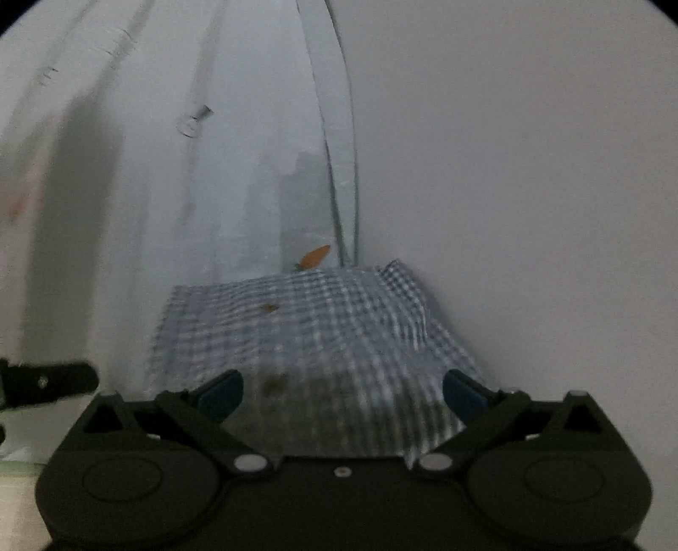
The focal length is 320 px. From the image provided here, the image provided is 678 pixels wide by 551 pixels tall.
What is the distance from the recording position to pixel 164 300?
30.0cm

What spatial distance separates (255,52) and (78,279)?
31.3 cm

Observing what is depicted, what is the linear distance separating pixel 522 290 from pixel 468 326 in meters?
0.062

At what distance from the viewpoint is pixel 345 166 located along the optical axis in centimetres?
33.2

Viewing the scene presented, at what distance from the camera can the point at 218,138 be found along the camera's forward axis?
276 millimetres

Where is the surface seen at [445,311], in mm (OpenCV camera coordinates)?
(86, 15, 264)

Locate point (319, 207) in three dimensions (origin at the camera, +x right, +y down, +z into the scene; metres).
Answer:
(-0.029, -0.096, 0.339)

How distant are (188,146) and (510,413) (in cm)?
33.7

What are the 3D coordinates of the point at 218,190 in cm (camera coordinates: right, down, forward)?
(-13.1, -10.6, 29.3)

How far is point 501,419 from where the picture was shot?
72mm

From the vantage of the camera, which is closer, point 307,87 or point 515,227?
point 515,227

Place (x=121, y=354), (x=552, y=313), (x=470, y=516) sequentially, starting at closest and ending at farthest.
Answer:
(x=470, y=516) → (x=552, y=313) → (x=121, y=354)

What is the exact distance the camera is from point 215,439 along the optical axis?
6.5 cm

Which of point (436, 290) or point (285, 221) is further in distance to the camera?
point (285, 221)

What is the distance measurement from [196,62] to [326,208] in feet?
0.744

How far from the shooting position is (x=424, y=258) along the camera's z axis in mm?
275

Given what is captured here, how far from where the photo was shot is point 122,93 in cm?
21.9

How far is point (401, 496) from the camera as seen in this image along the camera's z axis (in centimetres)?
4.6

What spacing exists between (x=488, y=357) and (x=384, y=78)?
27.2 cm

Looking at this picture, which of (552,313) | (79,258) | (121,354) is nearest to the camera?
(552,313)

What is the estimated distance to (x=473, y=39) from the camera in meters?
0.159

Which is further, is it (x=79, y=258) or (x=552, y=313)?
(x=79, y=258)
